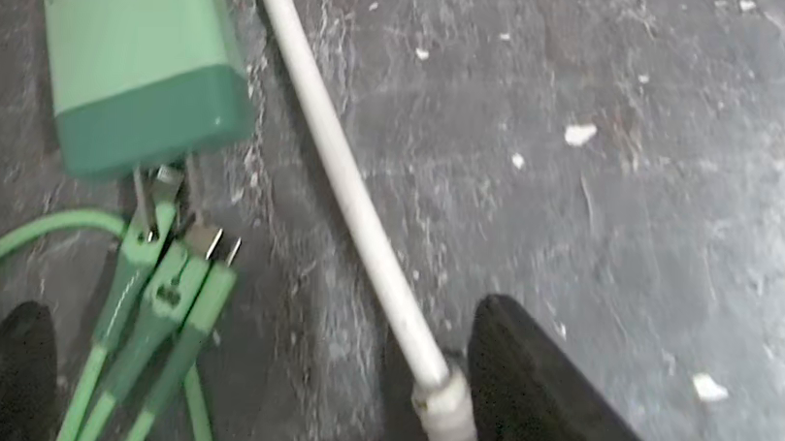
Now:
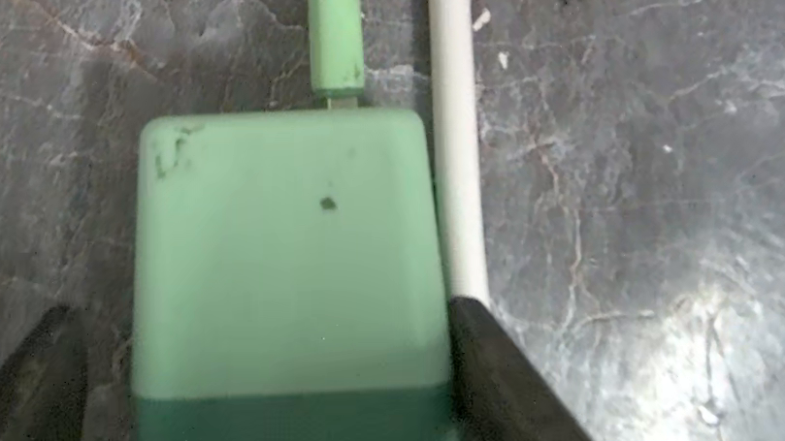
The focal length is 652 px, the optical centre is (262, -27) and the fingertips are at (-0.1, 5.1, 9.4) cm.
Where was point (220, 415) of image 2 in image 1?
[100, 109]
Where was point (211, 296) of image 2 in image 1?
[84, 52]
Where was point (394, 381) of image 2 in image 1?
[189, 66]
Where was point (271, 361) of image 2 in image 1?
[122, 74]
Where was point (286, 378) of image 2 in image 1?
[131, 80]
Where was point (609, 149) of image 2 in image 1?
out of view
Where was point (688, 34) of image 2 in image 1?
out of view
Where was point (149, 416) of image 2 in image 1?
[63, 121]
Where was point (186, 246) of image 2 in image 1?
[68, 32]
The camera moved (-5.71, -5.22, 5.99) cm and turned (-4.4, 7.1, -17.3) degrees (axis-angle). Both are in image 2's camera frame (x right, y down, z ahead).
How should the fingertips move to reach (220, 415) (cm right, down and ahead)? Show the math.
Match in image 1: (100, 109)
Lens distortion: small
With the camera's turn undone = (100, 109) rotated by (4.4, -7.1, 17.3) degrees = (-13, -5)
Parallax in y = -5 - 415 = -420 px
Pixels from centre = -5 - (-27) = 22 px
Depth = (focal length * move down - pixels from centre * move ahead) / parallax = (652 * (-5.22) - 22 * 5.99) / (-420) = (-3403.44 - 131.78) / (-420) = -3535.22 / (-420) = 8.4 cm
Right of the camera: about -0.5 cm
Down from the camera: about 5.3 cm
Offset = (right, down, depth) - fingertips = (-0.5, 5.3, 8.4) - (-0.1, 5.1, 9.4) = (-0.4, 0.2, -1.0) cm
Between the fingers? yes
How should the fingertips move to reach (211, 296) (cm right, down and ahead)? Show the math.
Match in image 1: (84, 52)
Lens distortion: small
With the camera's turn undone = (84, 52) rotated by (4.4, -7.1, 17.3) degrees = (-13, -67)
Parallax in y = -67 - 296 = -363 px
Pixels from centre = -67 - (-27) = -40 px
Depth = (focal length * move down - pixels from centre * move ahead) / parallax = (652 * (-5.22) - (-40) * 5.99) / (-363) = (-3403.44 - (-239.6)) / (-363) = -3163.84 / (-363) = 8.7 cm
Right of the camera: about -0.7 cm
Down from the camera: about 4.0 cm
Offset = (right, down, depth) - fingertips = (-0.7, 4.0, 8.7) - (-0.1, 5.1, 9.4) = (-0.6, -1.1, -0.7) cm
Between the fingers? maybe
